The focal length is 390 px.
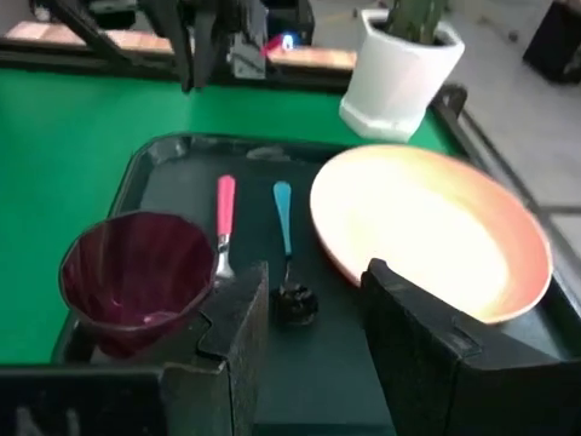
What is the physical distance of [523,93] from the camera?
2.860 m

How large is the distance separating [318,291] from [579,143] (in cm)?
275.4

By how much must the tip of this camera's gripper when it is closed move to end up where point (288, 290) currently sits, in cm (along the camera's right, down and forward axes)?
(-1.1, 4.7, 24.7)

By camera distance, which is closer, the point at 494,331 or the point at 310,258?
the point at 494,331

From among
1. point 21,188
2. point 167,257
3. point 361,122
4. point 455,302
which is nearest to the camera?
point 167,257

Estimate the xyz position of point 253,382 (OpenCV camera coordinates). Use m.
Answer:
(-0.008, 0.035, 0.084)

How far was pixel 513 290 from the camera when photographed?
0.378 meters

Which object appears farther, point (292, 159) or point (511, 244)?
point (292, 159)

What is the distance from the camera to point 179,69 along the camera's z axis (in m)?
0.309

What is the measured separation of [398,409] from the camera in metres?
0.081

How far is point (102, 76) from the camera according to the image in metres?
0.596

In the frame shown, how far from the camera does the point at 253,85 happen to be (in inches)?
24.90

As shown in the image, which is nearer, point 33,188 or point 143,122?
point 33,188

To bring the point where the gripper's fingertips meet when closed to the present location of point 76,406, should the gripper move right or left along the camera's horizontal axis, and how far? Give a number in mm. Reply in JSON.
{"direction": "left", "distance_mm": 28}

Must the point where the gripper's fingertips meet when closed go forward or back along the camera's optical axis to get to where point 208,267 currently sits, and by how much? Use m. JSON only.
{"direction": "forward", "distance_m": 0.144}

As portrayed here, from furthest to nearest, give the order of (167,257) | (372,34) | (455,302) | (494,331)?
(372,34)
(455,302)
(167,257)
(494,331)

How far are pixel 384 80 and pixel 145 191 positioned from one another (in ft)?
1.078

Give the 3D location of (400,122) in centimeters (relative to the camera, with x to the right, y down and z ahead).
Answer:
(15.4, -13.4, 55.7)

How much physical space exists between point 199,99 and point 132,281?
0.380 m

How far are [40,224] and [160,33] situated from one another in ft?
0.719

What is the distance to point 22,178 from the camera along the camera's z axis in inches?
16.69

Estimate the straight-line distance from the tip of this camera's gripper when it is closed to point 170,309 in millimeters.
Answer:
219

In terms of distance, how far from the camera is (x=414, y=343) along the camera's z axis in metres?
0.073

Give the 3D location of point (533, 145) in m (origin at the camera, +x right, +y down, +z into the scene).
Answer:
(1.433, -0.426, 2.332)

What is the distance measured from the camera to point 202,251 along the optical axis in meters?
0.264

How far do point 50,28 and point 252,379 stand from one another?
0.823m

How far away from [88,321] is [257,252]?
0.204 metres
